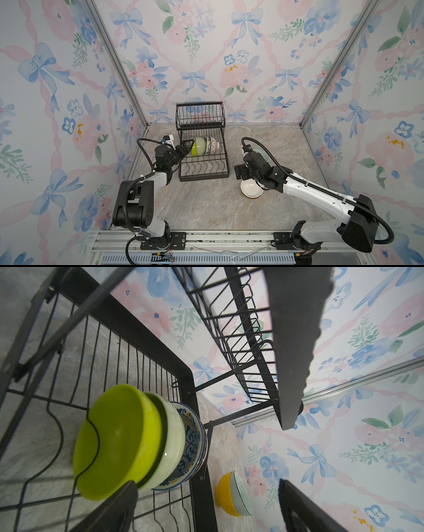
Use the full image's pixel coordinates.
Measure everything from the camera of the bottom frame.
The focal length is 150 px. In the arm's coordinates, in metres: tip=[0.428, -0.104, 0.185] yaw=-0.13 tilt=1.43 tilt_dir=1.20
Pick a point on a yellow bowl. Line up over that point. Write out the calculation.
Yellow bowl: at (225, 494)
Where the gripper would land: (72, 518)
Gap right in the image ~ 0.311 m
Gap up in the image ~ 0.097 m
Image right, in the arm's axes = (cos(yaw), sin(yaw)) = (cos(-0.13), sin(-0.13)) = (0.992, -0.130)
Image up, in the arm's axes = (-sin(yaw), cos(yaw)) = (0.130, 0.992)
Move = gap right * image right + gap up * image up = 0.311 * (0.992, -0.130) + 0.097 * (0.130, 0.992) = (0.321, 0.056) m
Target = tip + move = (0.428, -0.104) + (0.321, 0.056) = (0.749, -0.048) m
Distance to move = sqrt(0.321**2 + 0.056**2) = 0.326 m
Lined up before the move (within 0.02 m)? 0.326 >= 0.02, so no
